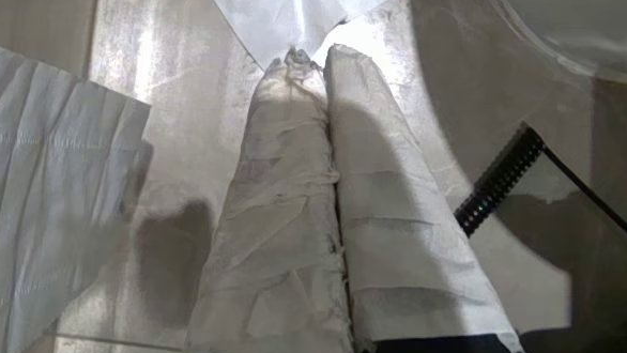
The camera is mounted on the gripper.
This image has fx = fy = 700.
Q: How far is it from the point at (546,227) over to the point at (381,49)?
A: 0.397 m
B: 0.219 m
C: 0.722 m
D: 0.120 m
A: B
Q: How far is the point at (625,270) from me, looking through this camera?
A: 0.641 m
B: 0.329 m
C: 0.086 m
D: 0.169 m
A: A
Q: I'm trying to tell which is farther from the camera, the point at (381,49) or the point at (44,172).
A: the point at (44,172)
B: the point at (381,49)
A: B
